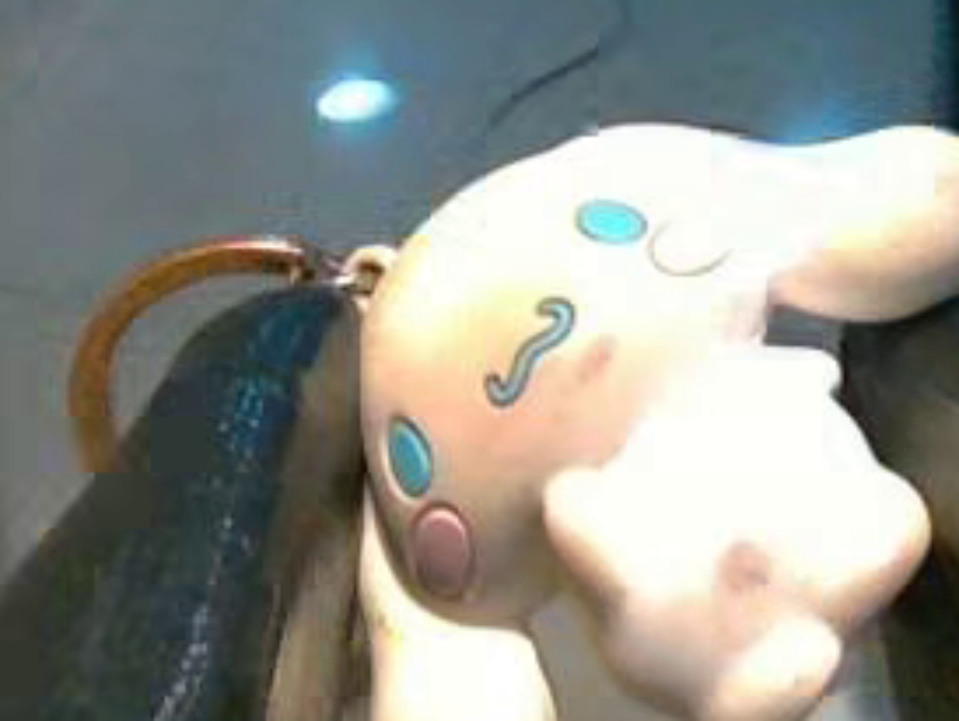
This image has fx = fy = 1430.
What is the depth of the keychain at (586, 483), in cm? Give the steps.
Physical span ≈ 3.4 cm
Opposite edges: (497, 172), (649, 700)
Span in the image = √((649 - 497)² + (700 - 172)²) = 549 px
Distance = focal length · physical span / span in the image = 1430 · 3.4 / 549 = 8.9 cm
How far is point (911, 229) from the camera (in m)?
0.087
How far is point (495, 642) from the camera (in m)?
0.088
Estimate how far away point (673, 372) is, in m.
0.085
